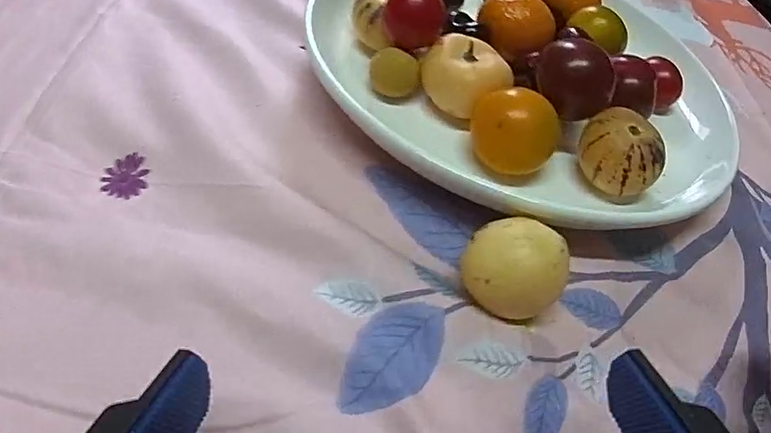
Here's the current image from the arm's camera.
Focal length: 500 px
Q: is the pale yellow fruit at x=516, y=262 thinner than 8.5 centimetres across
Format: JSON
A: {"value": true}
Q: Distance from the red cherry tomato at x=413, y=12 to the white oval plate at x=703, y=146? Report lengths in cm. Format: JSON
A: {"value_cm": 18}
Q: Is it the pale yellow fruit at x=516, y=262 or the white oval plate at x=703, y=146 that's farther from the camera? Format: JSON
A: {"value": "white oval plate"}
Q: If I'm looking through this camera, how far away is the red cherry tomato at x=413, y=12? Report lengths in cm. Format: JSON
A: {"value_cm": 22}
